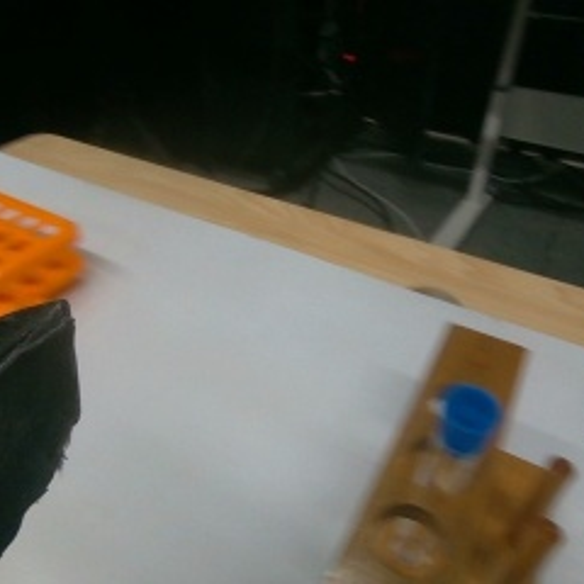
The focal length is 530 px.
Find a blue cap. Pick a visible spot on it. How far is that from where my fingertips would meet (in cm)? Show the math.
Where the fingertips would meet: at (320, 322), depth ~ 11.2 cm
Blue cap: at (470, 410), depth ~ 15.1 cm
Ahead = object depth - fingertip depth = 15.1 - 11.2 = 3.9 cm
Right of the fingertips ~ 4.6 cm
Down from the fingertips ~ 2.7 cm
Total distance = sqrt(ahead**2 + right**2 + down**2) = sqrt(3.9**2 + 4.6**2 + 2.7**2) = 6.6 cm
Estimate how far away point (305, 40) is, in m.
1.65
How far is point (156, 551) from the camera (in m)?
0.24
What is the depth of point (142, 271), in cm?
41.3
